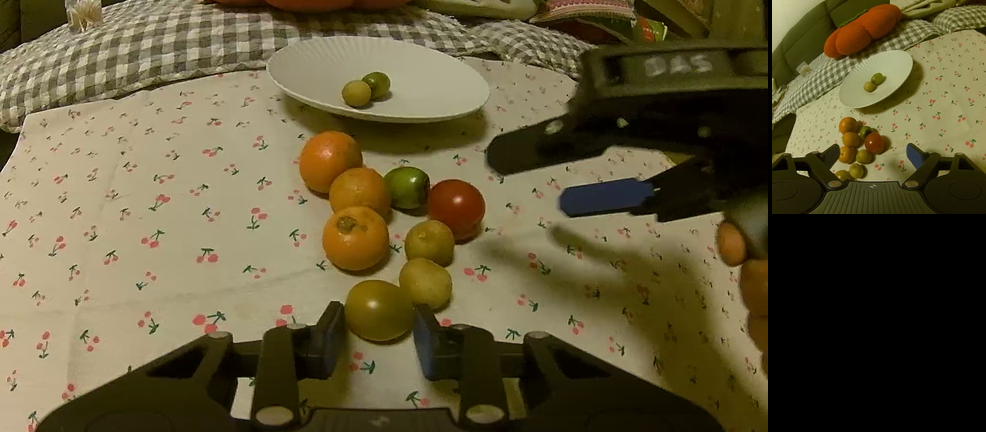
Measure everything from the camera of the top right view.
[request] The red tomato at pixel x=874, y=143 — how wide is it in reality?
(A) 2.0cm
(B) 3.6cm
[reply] (B) 3.6cm
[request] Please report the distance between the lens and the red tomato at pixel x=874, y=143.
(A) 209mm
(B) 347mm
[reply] (A) 209mm
